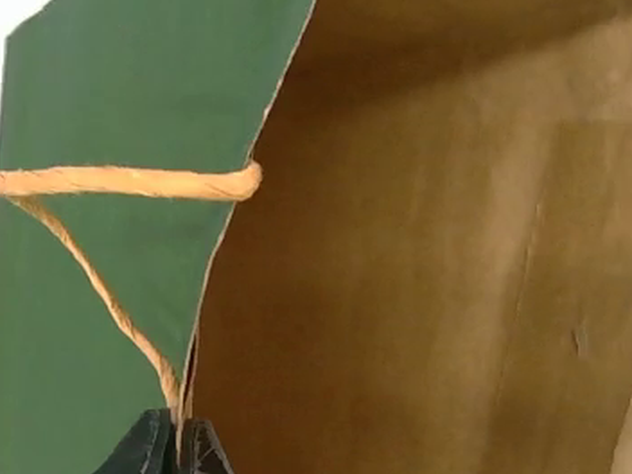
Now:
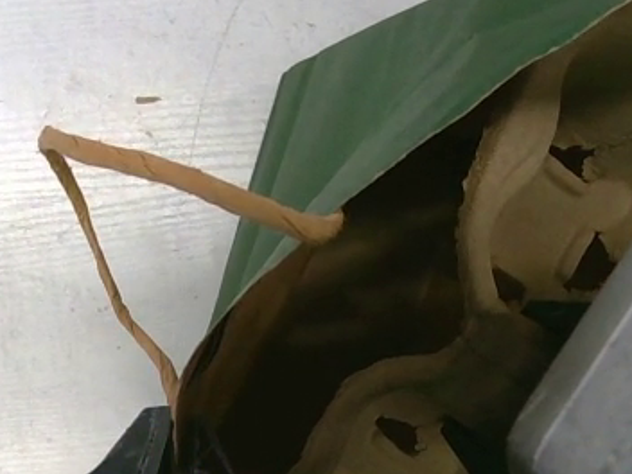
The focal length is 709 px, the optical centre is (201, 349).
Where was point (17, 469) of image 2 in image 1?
out of view
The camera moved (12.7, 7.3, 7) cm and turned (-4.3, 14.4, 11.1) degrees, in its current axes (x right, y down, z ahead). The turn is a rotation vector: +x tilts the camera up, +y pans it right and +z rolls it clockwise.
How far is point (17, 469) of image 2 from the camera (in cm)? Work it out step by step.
In image 1: out of view, so can't triangulate
Depth by eye: about 38.7 cm
